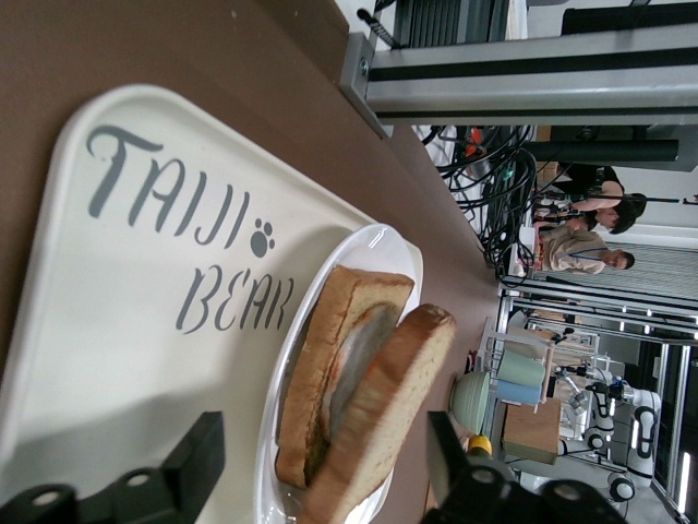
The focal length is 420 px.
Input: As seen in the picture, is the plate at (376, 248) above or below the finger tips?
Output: above
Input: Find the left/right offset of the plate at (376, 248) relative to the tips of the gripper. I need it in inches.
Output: right by 1.0
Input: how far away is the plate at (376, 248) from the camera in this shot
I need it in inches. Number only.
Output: 11.0
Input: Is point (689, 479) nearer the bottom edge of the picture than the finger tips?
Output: yes
